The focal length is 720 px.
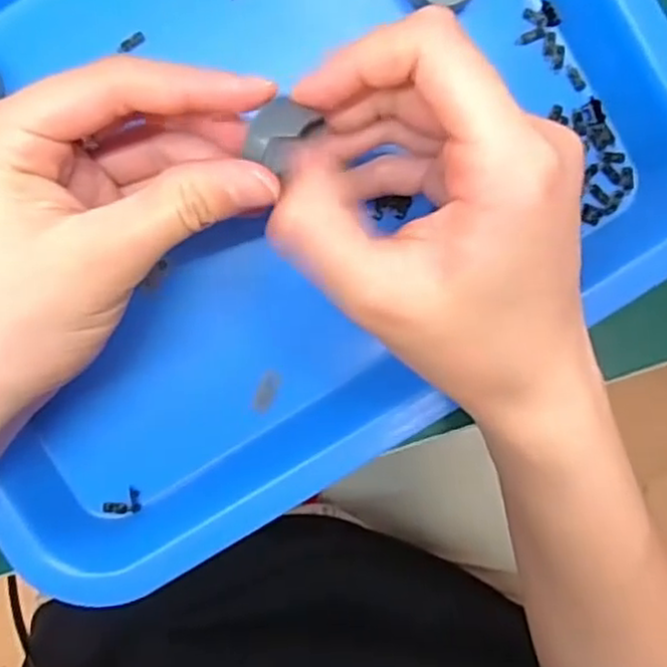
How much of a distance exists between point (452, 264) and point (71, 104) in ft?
0.352

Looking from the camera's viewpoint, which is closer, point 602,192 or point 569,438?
point 569,438

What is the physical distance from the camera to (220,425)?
0.901ft

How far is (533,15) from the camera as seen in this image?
0.263 meters

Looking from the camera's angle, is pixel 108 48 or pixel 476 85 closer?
pixel 476 85

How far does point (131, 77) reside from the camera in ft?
0.589

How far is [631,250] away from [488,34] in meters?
0.095

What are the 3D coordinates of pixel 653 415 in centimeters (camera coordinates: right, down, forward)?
(45.5, 11.2, 110.1)

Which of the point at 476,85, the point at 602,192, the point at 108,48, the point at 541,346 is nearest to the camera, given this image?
the point at 476,85

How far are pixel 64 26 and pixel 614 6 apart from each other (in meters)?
0.193

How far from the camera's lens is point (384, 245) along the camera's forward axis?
0.192 m

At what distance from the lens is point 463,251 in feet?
0.612

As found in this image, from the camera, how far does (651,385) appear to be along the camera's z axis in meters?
1.090

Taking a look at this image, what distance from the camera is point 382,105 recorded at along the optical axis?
0.662ft

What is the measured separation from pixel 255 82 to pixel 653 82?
0.146 metres

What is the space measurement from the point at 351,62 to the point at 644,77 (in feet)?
0.411

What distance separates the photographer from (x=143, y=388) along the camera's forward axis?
0.268 meters

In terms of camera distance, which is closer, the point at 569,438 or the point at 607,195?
the point at 569,438

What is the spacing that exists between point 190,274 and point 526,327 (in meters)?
0.123

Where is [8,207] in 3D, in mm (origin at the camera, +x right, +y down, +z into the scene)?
(-85, -33, 180)

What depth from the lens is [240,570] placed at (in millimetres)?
374

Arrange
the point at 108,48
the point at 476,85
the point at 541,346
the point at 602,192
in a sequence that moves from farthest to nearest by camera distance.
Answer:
1. the point at 602,192
2. the point at 108,48
3. the point at 541,346
4. the point at 476,85

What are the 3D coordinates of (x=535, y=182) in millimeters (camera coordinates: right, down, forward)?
(49, -37, 178)
